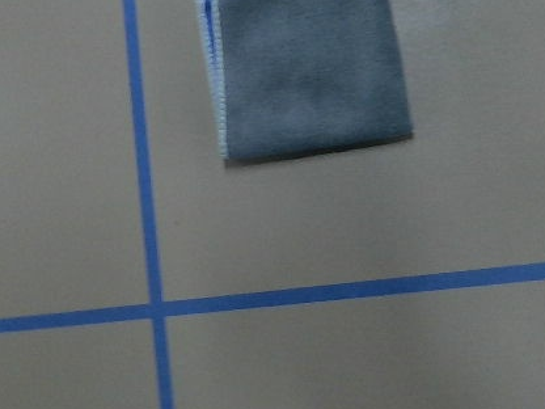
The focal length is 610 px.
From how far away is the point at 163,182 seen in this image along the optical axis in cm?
41.9

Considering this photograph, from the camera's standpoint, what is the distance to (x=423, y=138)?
385 millimetres

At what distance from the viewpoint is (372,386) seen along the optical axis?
1.254 feet

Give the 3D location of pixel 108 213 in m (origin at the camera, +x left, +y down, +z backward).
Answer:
(0.116, 0.006, -0.426)

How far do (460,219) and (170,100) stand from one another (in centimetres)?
20.9

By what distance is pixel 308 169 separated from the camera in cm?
39.9

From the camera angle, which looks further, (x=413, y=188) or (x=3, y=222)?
(x=3, y=222)

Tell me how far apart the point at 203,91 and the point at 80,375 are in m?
0.216

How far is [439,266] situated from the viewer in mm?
378

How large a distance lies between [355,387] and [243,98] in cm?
19.8

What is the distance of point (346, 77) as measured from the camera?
0.387 m

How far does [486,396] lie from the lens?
369 millimetres

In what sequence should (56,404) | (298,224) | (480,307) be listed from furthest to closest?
(56,404)
(298,224)
(480,307)

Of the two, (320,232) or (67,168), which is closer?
(320,232)

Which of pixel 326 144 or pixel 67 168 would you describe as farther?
pixel 67 168

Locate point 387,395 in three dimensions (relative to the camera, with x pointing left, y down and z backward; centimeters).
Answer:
(-7.0, 11.7, -38.0)

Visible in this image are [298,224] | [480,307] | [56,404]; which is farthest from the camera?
[56,404]

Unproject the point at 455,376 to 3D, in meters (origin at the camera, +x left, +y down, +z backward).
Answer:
(-0.110, 0.104, -0.373)

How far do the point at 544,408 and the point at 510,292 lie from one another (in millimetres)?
68

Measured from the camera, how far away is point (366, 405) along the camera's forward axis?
1.255ft

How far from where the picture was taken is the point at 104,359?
16.53 inches

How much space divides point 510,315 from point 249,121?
0.200m

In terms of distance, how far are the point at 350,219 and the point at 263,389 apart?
123 millimetres
